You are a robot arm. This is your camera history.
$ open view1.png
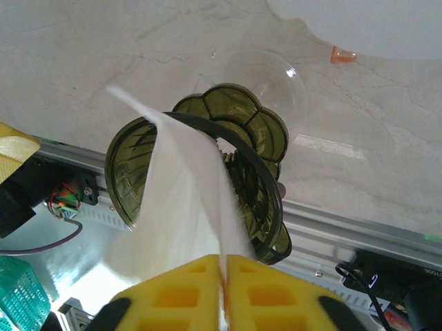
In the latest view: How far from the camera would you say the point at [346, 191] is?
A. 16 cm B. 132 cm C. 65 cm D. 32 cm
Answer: D.
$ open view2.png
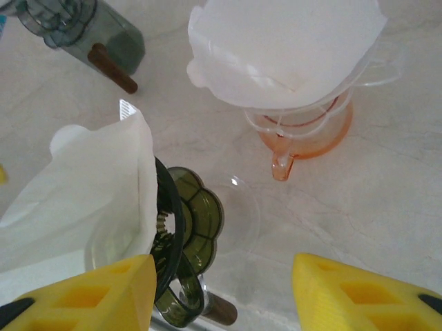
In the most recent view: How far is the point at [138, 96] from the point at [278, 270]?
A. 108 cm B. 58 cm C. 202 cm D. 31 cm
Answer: D.
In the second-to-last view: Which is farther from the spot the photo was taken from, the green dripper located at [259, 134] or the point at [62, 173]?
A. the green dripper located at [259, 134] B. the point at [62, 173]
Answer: B.
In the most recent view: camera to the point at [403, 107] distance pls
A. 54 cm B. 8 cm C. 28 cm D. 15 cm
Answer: C.
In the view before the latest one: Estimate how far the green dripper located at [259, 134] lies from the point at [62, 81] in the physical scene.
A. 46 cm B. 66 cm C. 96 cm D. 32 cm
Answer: D.
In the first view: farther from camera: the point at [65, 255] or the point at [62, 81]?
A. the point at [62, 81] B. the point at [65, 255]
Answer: B.
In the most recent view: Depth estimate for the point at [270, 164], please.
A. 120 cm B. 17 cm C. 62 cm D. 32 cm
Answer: D.
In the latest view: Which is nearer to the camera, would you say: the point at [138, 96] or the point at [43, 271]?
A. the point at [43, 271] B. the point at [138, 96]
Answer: A.
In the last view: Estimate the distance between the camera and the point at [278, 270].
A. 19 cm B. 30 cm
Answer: B.
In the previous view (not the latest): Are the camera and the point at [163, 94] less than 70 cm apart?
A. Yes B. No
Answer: A.
